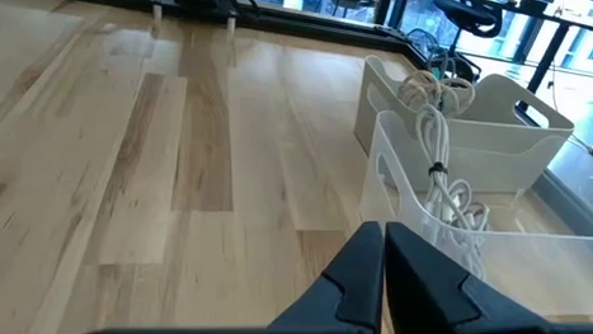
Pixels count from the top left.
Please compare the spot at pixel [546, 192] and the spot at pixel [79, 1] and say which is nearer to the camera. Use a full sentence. Looking at the spot at pixel [546, 192] and the spot at pixel [79, 1], what sits nearer the lens is the spot at pixel [546, 192].
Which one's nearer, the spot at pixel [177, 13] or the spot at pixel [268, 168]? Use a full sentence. Between the spot at pixel [177, 13] and the spot at pixel [268, 168], the lens is nearest to the spot at pixel [268, 168].
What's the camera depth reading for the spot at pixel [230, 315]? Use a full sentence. The distance between the lens and the spot at pixel [230, 315] is 0.243 m.
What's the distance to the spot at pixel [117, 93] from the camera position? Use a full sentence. From where the picture was taken, the spot at pixel [117, 93] is about 0.430 m away.
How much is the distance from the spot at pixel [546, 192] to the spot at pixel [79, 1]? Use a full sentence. distance from the spot at pixel [546, 192] to the spot at pixel [79, 1] is roughly 0.665 m
